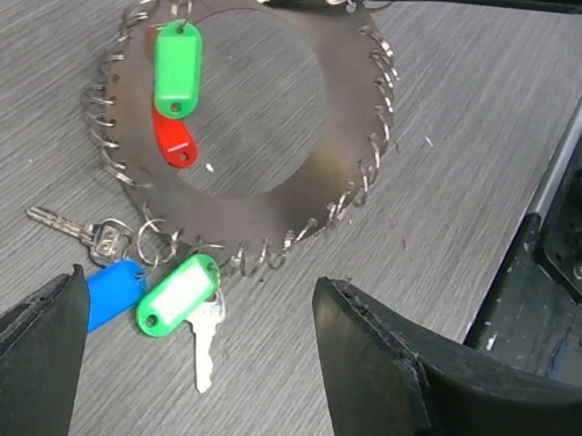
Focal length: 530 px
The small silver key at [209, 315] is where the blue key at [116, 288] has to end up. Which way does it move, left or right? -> right
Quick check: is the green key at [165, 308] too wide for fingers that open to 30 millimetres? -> no
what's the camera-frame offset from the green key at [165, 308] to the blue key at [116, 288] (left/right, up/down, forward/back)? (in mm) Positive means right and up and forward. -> (-22, 10, -2)
